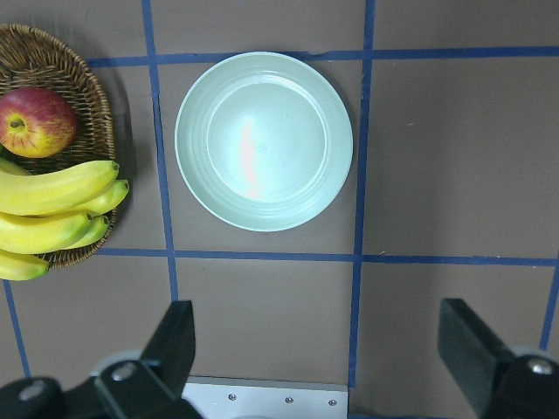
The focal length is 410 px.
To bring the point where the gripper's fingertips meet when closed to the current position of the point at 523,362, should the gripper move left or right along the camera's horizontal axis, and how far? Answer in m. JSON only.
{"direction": "right", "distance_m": 0.048}

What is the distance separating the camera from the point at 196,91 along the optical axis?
44.2 cm

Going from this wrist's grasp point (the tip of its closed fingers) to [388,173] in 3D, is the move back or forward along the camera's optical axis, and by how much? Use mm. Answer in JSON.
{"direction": "forward", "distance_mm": 313}

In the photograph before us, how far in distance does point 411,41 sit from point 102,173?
0.35 meters

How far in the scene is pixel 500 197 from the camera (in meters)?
0.47

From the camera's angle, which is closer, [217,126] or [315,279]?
[217,126]

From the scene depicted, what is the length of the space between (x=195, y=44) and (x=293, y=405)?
19.06 inches

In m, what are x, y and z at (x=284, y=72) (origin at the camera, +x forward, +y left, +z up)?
(0.437, 0.003, 0.145)

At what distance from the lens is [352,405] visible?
1.879ft

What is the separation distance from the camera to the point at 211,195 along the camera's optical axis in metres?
0.48

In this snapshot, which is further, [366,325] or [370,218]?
[366,325]

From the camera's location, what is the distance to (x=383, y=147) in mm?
464

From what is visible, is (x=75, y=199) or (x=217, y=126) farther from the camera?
(x=217, y=126)

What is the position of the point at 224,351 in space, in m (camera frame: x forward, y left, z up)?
(0.566, 0.087, -0.199)

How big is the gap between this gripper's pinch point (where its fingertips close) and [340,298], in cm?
37.9

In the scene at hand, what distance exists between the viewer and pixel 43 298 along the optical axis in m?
0.57

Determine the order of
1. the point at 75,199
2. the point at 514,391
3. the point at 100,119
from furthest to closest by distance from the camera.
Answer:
the point at 100,119 → the point at 75,199 → the point at 514,391

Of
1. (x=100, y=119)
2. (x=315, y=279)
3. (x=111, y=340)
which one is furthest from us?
(x=111, y=340)

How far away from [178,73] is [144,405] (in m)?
0.43

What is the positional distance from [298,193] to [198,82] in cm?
16.5

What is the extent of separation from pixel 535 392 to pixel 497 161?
420 millimetres

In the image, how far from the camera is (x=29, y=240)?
1.453ft

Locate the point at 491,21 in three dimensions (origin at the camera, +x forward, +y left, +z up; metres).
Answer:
(0.417, -0.210, 0.192)

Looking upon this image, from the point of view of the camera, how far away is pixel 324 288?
52.3cm

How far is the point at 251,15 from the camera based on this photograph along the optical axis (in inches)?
17.19

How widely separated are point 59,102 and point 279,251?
0.30m

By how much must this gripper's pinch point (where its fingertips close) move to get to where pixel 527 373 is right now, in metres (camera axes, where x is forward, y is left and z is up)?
(-0.063, -0.046, -0.001)
